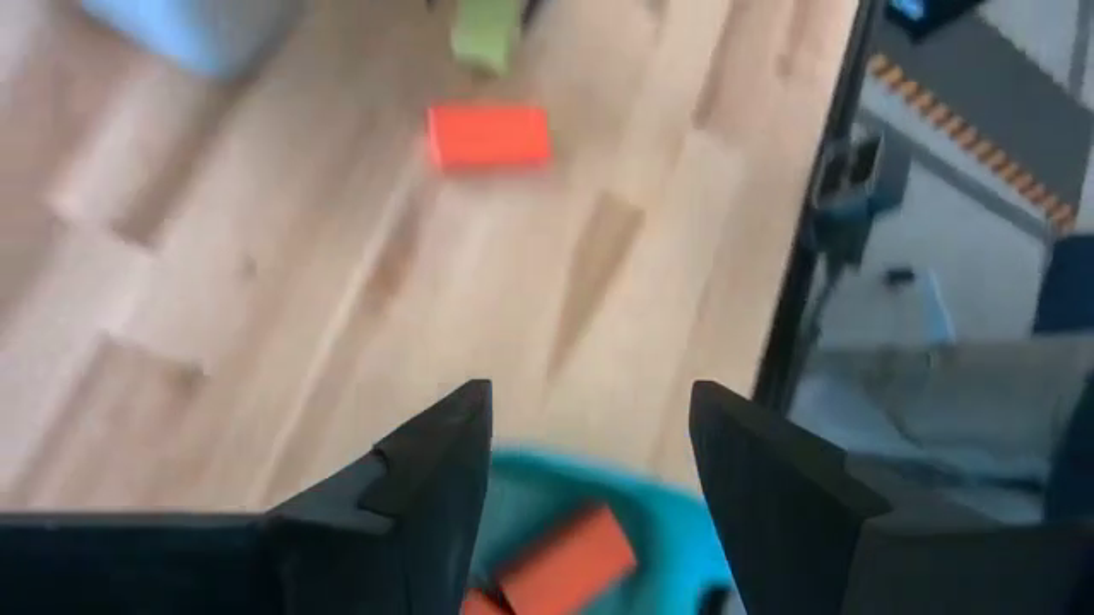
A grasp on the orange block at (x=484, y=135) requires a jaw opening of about 3.2 cm.
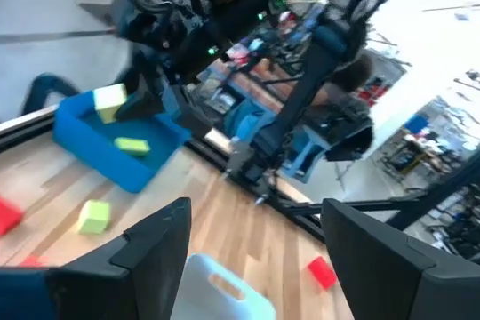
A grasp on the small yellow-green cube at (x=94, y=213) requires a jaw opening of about 3.9 cm.
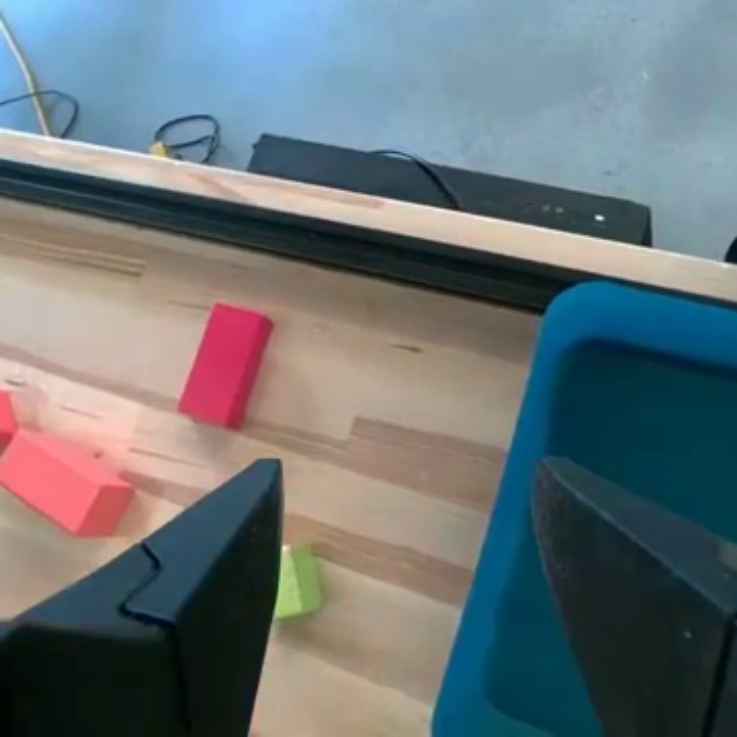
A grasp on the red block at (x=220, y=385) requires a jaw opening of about 3.2 cm.
